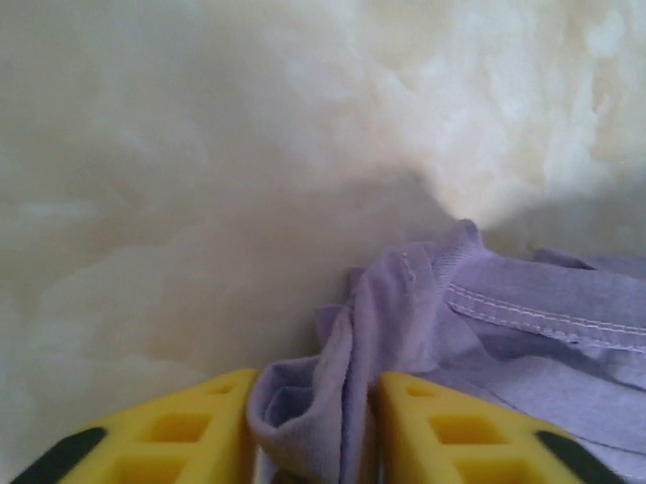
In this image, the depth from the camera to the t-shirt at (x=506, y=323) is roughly 12 centimetres.
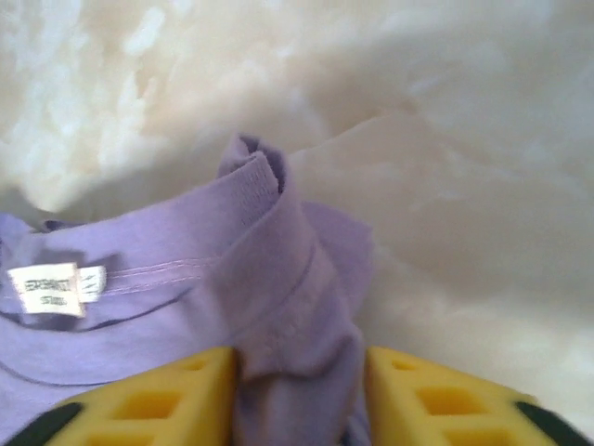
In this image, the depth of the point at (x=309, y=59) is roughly 14 centimetres.
